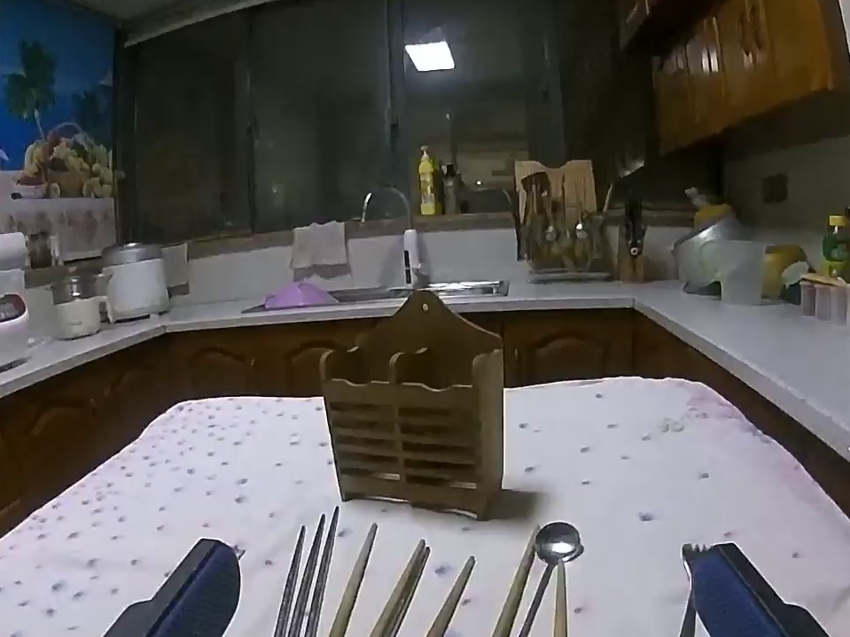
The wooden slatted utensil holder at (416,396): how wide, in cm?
15.6 cm
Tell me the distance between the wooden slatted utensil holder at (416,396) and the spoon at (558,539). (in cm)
16.1 cm
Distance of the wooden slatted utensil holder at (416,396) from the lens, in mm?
445 mm
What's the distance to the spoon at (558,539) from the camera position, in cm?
39.5 cm
